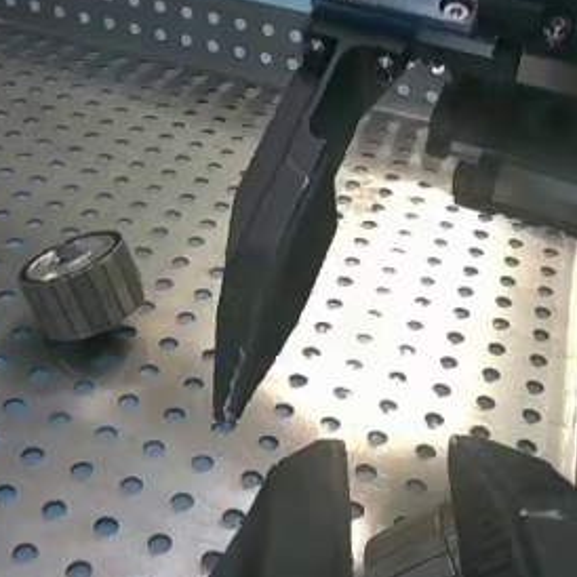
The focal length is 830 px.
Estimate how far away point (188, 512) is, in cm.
21.8
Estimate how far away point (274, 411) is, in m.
0.25
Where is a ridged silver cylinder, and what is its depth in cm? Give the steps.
Position in the image: (83, 285)
Endpoints: (33, 310), (134, 263)
Span in pixels = √((134 − 33)² + (310 − 263)²) = 111 px
Physical span ≈ 3.3 cm
Distance = focal length × physical span / span in pixels = 830 × 3.3 / 111 = 24.7 cm
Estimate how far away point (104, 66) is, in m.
0.41
